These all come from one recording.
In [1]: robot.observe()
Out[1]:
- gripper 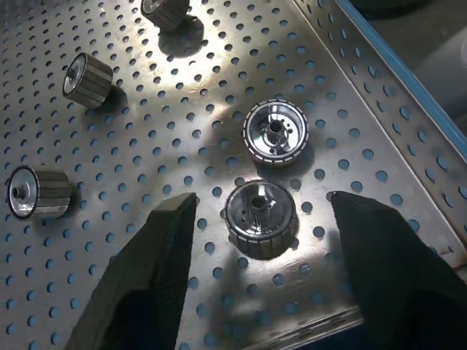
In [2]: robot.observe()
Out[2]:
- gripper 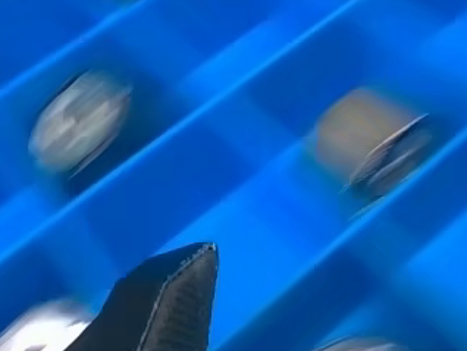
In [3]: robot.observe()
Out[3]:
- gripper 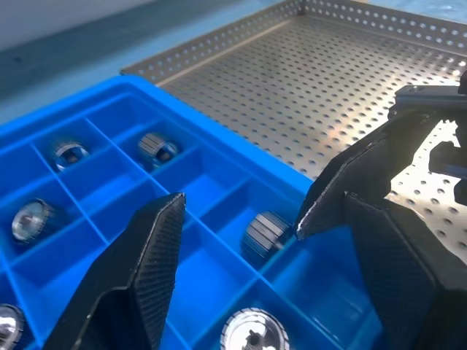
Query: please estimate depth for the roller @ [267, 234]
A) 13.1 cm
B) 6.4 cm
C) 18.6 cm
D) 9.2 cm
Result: C) 18.6 cm
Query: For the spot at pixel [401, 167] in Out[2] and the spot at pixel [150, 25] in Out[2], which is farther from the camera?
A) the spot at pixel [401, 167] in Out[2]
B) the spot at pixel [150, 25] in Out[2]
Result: B) the spot at pixel [150, 25] in Out[2]
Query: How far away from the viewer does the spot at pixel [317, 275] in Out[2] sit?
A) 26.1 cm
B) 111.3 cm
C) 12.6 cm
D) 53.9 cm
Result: C) 12.6 cm
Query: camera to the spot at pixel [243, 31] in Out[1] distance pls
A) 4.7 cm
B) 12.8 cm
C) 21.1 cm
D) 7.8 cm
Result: C) 21.1 cm
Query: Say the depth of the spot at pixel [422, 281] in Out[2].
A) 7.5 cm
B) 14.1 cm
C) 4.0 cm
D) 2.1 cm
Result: B) 14.1 cm
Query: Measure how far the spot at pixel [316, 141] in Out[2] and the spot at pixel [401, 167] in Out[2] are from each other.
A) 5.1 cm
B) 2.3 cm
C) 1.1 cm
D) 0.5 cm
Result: B) 2.3 cm
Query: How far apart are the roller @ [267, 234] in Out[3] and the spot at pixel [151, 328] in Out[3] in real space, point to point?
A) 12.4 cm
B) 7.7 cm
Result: A) 12.4 cm
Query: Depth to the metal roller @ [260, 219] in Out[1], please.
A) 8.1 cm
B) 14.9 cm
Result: B) 14.9 cm
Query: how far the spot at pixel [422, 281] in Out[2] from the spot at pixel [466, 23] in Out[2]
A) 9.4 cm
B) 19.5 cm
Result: A) 9.4 cm
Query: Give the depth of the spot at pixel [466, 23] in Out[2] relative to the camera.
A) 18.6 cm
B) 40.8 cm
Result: A) 18.6 cm
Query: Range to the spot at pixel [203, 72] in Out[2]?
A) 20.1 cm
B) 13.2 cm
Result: A) 20.1 cm
